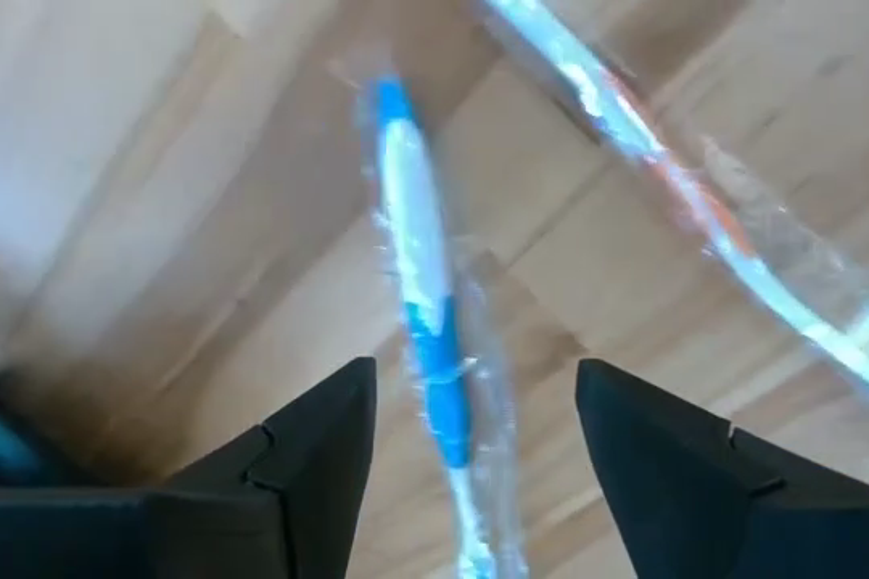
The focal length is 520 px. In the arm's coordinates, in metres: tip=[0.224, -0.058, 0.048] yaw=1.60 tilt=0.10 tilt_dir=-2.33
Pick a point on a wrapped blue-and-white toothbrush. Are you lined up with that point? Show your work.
Wrapped blue-and-white toothbrush: pixel (425, 306)
Going straight down, the gripper lands at: (475, 317)
Gap right in the image ≈ -0.015 m
Gap up in the image ≈ 0.004 m
Image right, in the arm's axes = (cos(yaw), sin(yaw)) = (cos(1.60), sin(1.60)) = (-0.029, 1.000)
Image up, in the arm's axes = (-sin(yaw), cos(yaw)) = (-1.000, -0.029)
Move = gap right × image right + gap up × image up = -0.015 × (-0.029, 1.000) + 0.004 × (-1.000, -0.029) = (-0.004, -0.015) m
Goal = tip + move = (0.224, -0.058) + (-0.004, -0.015) = (0.220, -0.073) m
Distance to move = √((-0.004)² + (-0.015)²) = 0.016 m
Lined up (within 0.02 m)? 0.016 < 0.02, so yes
